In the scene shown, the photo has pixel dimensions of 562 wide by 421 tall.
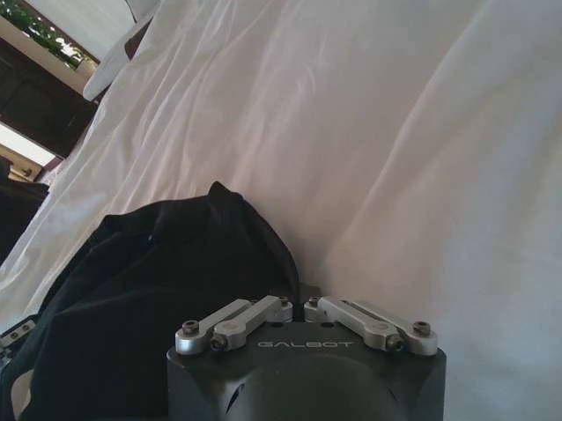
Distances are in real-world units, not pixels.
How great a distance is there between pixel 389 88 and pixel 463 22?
0.204 ft

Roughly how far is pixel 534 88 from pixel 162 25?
988 millimetres

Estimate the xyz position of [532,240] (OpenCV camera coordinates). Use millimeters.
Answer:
(103, 12, 141)

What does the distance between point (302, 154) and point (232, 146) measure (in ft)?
0.312

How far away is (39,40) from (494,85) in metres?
5.758

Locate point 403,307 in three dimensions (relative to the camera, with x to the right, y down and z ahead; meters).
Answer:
(0.058, 0.046, 0.162)

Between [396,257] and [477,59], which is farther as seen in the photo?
[477,59]

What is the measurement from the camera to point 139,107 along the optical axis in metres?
0.617

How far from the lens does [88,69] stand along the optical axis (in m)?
4.876

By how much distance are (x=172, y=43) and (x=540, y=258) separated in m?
0.808

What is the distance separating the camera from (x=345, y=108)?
10.10 inches

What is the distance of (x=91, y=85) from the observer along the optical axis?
326.4 centimetres

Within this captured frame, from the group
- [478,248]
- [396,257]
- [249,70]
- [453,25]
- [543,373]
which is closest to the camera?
[543,373]

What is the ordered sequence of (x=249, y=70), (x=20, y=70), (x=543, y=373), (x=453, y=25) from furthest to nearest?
1. (x=20, y=70)
2. (x=249, y=70)
3. (x=453, y=25)
4. (x=543, y=373)

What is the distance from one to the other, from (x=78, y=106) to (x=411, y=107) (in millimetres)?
5085

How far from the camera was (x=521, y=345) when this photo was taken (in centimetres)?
13.0

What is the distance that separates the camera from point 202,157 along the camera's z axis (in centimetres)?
35.5

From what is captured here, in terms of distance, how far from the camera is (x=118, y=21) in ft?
11.228

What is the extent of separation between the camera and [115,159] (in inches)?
22.37

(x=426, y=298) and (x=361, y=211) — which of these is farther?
(x=361, y=211)

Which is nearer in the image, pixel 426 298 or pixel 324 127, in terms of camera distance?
pixel 426 298

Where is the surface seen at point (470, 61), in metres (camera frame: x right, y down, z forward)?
(0.114, -0.090, 0.208)

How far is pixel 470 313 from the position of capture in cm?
14.3
